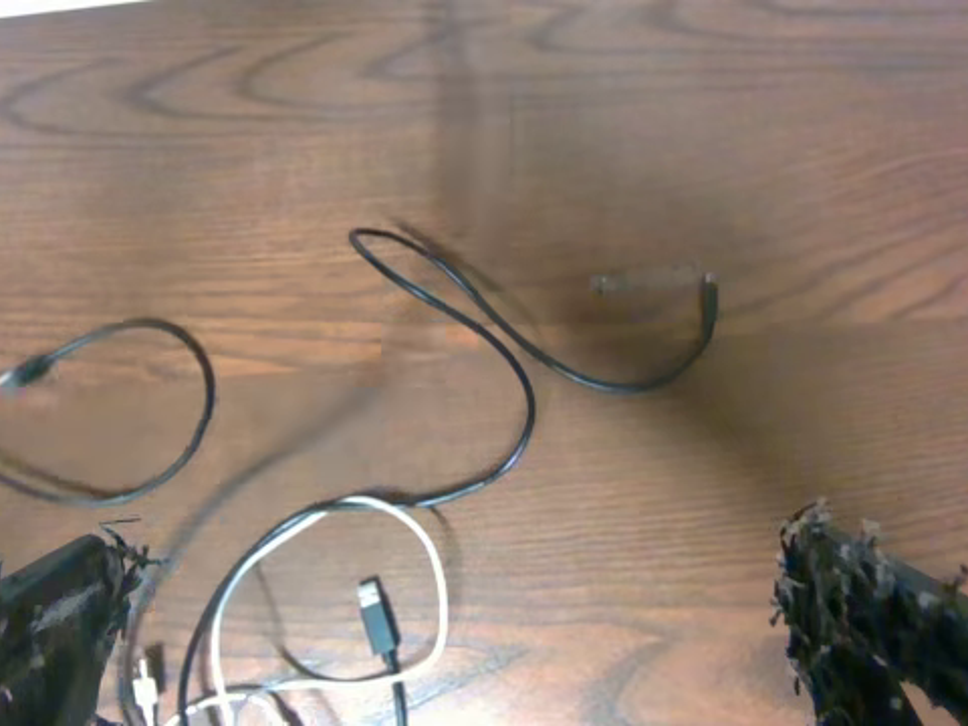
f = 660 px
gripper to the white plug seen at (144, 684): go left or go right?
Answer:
left
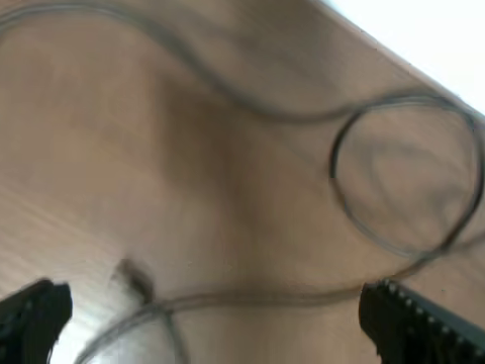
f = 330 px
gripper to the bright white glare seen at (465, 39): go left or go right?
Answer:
right
